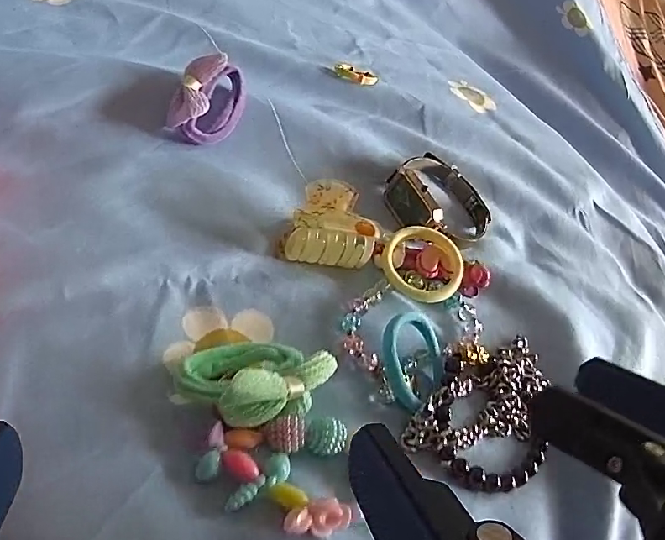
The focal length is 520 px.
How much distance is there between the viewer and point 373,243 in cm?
22.0

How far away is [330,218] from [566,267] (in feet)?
0.551

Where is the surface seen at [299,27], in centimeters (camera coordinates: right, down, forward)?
(-1.6, -18.9, 37.5)

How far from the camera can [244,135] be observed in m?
0.257

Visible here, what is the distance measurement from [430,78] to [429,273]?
0.231m

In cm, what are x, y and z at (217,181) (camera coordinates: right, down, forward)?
(-5.2, -4.1, 23.5)

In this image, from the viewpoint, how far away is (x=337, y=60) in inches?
14.11

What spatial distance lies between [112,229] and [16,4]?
0.729 feet

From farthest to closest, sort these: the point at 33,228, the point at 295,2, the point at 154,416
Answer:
1. the point at 295,2
2. the point at 33,228
3. the point at 154,416

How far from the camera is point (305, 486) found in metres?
0.157

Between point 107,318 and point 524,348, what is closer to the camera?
point 107,318

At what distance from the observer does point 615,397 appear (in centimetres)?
18.9

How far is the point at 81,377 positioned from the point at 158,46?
0.724 feet

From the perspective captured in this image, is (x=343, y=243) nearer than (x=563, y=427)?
No

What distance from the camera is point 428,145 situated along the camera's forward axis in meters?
0.307

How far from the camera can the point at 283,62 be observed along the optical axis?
1.032ft

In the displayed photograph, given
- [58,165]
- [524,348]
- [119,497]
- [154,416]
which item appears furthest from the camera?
[524,348]

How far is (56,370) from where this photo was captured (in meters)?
0.152

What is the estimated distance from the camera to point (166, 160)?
232 mm

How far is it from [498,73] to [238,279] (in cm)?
43.6

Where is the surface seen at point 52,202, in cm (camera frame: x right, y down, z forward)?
(-11.7, -3.0, 19.6)

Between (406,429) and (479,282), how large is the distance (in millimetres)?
86
